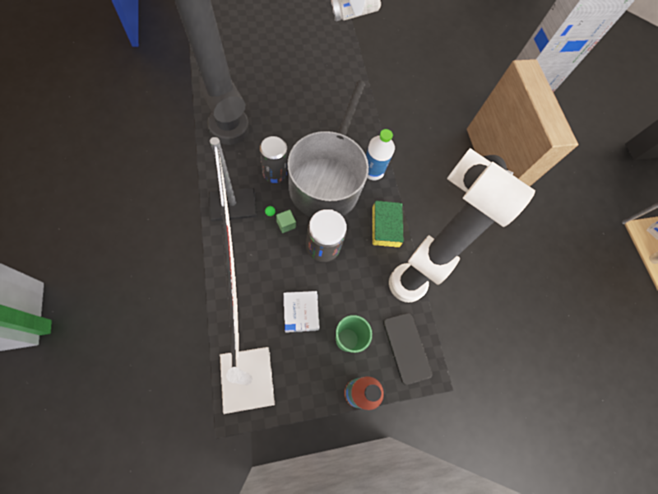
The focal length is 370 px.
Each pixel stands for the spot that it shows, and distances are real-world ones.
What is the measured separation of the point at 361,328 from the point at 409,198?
49.66 inches

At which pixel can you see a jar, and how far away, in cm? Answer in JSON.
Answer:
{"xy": [325, 235], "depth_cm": 84.1}

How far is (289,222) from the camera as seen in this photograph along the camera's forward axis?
944mm

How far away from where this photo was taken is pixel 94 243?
1.715 metres

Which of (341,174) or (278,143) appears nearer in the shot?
(278,143)

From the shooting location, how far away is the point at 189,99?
6.759 ft

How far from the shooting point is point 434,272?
751mm

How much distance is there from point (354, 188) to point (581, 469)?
62.12 inches

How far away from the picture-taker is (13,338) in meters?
1.397

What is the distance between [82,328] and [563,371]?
2.138m

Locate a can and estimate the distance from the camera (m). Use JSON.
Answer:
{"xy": [274, 159], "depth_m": 0.916}

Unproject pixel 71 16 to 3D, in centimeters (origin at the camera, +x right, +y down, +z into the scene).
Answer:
(-150.5, -134.2, 218.5)

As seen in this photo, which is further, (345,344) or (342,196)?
(342,196)

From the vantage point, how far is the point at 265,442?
4.906ft

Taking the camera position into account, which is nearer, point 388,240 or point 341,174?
point 388,240

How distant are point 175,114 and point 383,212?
1544 mm

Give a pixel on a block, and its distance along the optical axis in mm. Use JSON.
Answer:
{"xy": [285, 221], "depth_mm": 945}

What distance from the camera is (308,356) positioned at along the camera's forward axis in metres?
0.868

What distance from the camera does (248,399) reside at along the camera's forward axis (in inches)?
31.80

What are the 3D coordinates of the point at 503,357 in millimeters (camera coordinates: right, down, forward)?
(803, 508, 1719)

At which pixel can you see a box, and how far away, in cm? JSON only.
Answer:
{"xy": [301, 311], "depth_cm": 87.7}
